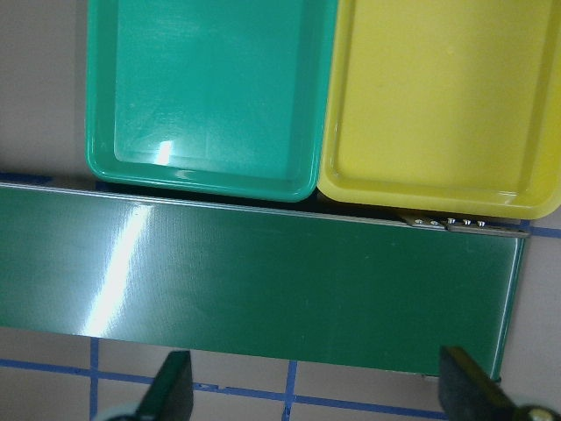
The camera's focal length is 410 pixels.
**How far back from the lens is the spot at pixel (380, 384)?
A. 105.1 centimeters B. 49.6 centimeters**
B. 49.6 centimeters

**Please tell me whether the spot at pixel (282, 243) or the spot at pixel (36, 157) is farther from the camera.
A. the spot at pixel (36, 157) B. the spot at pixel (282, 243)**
A. the spot at pixel (36, 157)

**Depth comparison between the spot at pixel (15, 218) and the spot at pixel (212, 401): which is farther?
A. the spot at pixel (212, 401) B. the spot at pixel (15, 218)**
A. the spot at pixel (212, 401)

